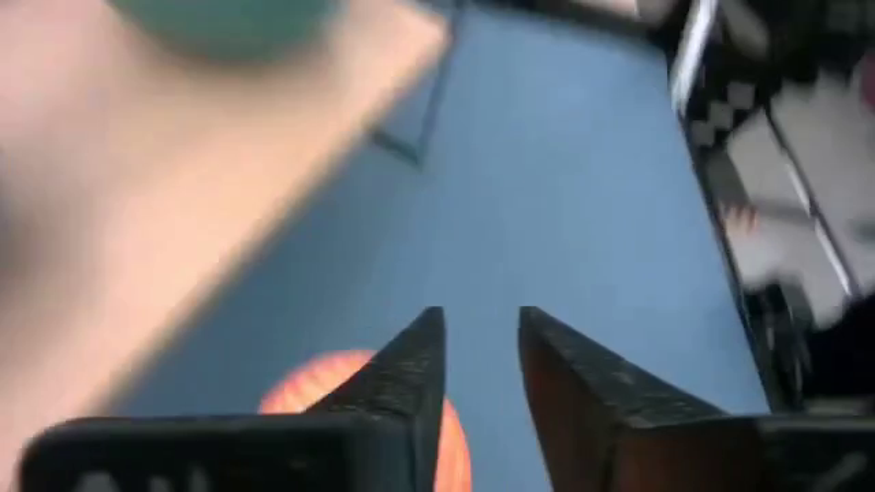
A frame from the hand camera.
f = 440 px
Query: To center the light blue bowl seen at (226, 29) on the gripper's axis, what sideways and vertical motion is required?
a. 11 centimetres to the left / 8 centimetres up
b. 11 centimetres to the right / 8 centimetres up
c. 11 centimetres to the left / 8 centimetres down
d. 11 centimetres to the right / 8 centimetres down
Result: a
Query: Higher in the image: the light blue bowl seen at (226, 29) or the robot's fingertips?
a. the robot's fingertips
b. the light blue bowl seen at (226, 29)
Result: b
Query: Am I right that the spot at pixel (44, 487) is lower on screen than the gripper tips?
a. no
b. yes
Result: b
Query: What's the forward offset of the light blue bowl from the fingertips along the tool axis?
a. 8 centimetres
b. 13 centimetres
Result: b
